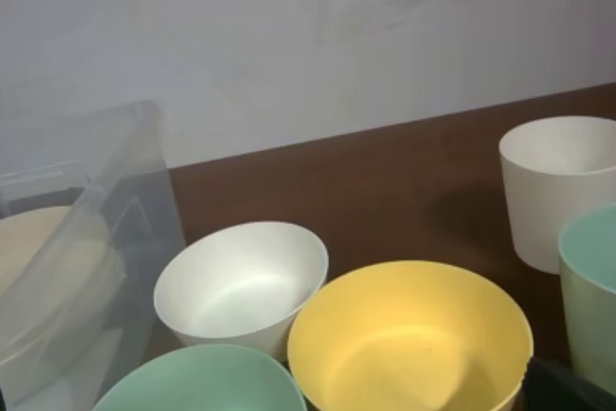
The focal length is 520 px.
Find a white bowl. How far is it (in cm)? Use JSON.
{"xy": [234, 286], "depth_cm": 40.2}
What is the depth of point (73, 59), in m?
0.597
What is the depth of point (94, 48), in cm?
58.8
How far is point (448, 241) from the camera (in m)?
0.397
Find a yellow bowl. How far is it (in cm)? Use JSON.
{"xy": [410, 337], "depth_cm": 31.7}
